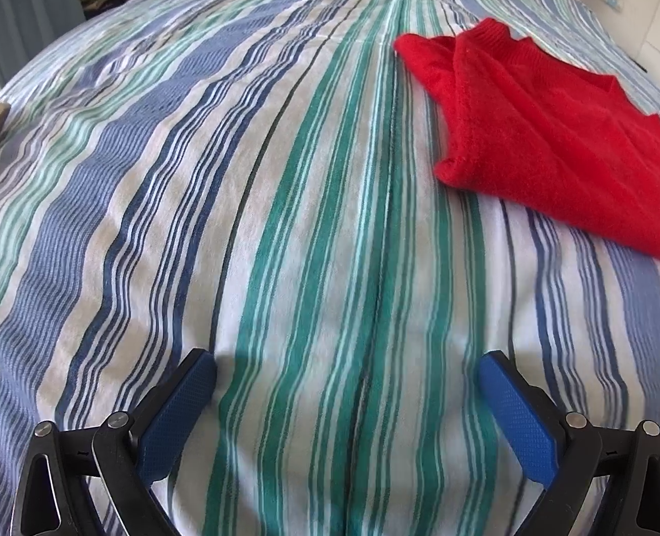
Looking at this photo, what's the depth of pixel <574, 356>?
~96mm

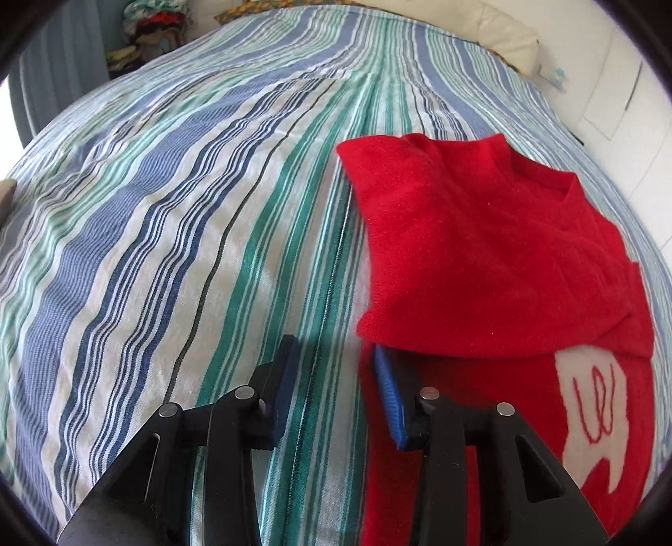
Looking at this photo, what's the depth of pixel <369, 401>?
~94mm

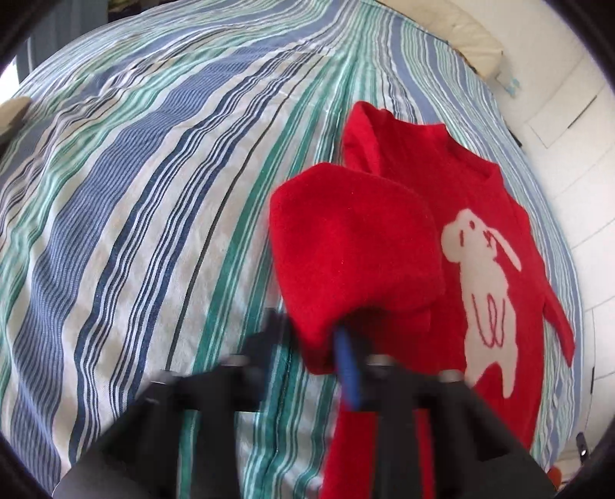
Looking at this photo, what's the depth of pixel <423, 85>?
~507mm

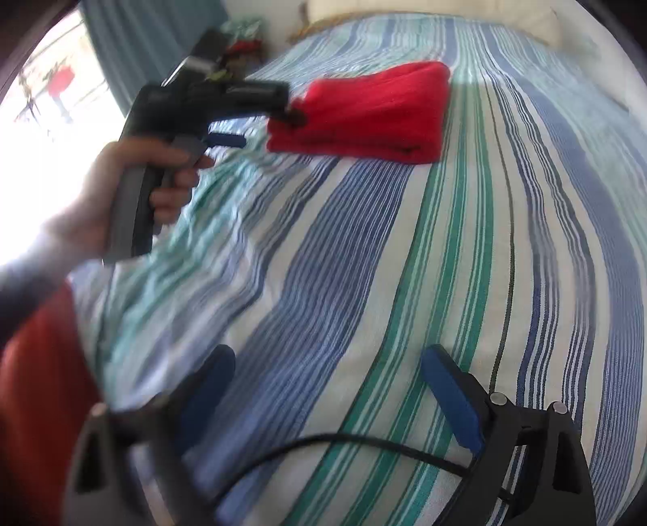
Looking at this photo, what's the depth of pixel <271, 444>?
~90mm

